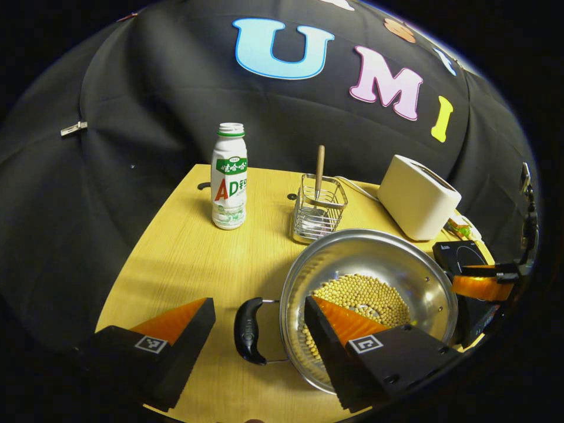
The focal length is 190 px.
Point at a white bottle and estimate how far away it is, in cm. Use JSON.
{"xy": [228, 176], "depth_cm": 26.4}
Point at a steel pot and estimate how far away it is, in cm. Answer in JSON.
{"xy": [353, 252], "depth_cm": 26.4}
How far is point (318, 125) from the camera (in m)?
0.553
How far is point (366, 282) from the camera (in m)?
0.250
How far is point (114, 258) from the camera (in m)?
0.497
